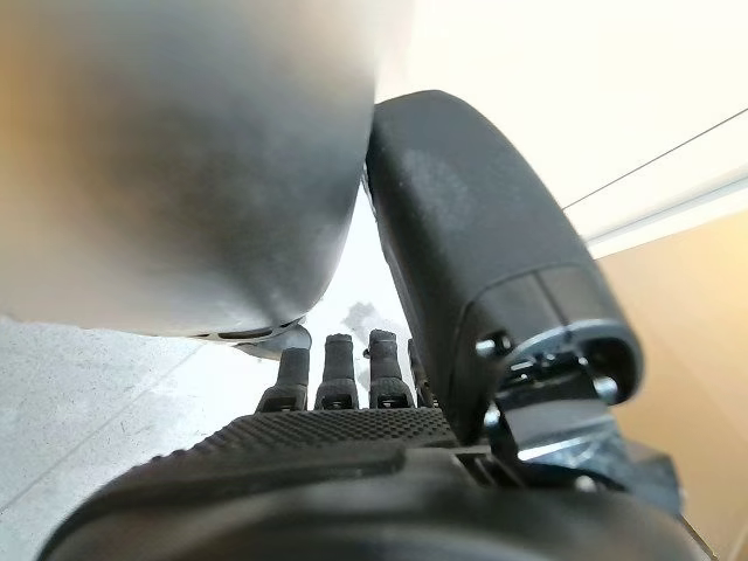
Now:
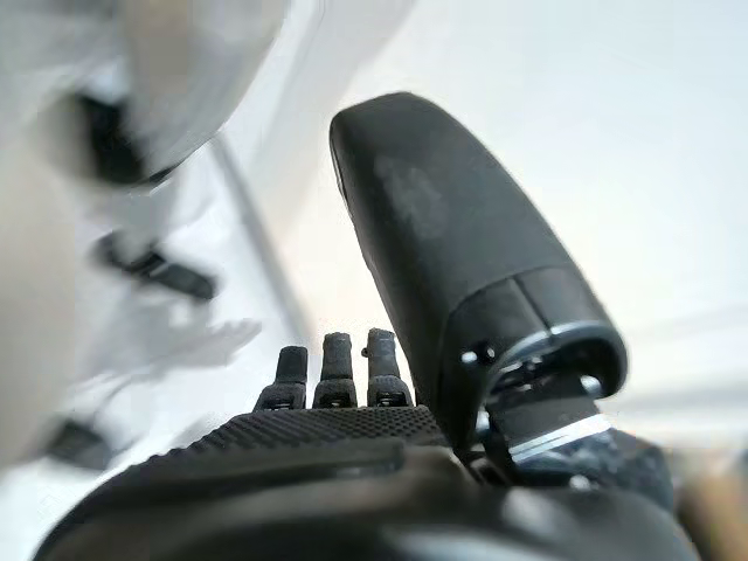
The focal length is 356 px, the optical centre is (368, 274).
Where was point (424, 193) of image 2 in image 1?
moved
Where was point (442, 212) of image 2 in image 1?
moved
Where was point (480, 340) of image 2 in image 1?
on the gripper
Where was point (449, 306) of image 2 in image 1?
on the gripper
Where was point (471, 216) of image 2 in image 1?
moved
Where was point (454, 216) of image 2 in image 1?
moved
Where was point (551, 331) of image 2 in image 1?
on the gripper
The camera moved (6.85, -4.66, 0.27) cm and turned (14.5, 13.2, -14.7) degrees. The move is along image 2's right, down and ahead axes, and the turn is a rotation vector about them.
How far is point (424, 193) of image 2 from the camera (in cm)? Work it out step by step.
Match in image 1: it moved, so can't triangulate
Estimated depth ≈ 5.6 cm
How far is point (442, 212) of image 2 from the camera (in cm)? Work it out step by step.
Match in image 1: it moved, so can't triangulate
Estimated depth ≈ 5.3 cm
